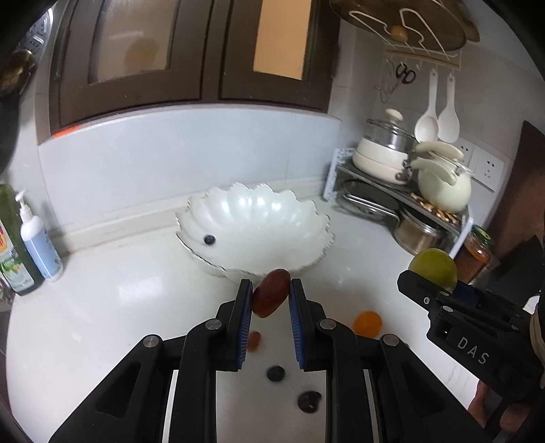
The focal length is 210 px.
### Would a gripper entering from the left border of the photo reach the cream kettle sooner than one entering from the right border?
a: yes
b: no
b

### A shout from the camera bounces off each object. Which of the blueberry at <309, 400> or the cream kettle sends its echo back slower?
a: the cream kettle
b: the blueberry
a

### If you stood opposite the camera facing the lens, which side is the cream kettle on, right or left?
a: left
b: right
a

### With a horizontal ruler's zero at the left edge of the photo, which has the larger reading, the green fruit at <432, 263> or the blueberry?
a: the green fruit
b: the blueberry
a

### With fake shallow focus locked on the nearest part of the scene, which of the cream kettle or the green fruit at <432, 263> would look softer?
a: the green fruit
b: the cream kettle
b

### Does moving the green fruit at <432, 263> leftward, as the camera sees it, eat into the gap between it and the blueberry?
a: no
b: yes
b

